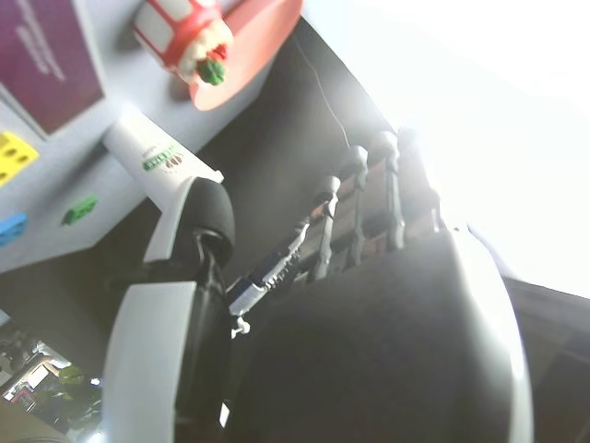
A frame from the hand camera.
Question: The spot at (3, 136) is how far from the camera? Roughly is fine.
Answer: 204 millimetres

Question: distance camera the spot at (144, 147)
Roughly is fine.
Answer: 328 millimetres

Question: What's the depth to the spot at (157, 149)? Roughly is fine.
Answer: 333 millimetres

Question: I need the actual distance from the spot at (144, 147) to the spot at (157, 149), not the on-screen one. Roughly is fine.
Answer: 13 millimetres

